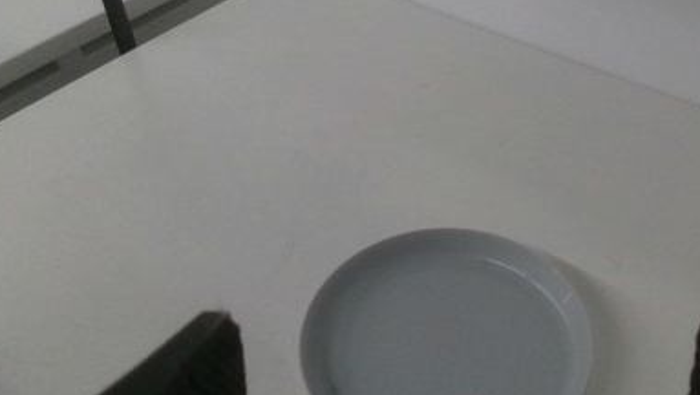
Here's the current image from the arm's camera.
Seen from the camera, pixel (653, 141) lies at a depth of 67.2 cm.
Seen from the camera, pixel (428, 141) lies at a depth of 70.6 cm.
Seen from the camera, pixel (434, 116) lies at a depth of 73.2 cm.
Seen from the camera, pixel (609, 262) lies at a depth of 58.3 cm.
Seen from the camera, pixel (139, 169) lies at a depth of 72.1 cm.
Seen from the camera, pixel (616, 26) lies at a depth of 72.0 cm.
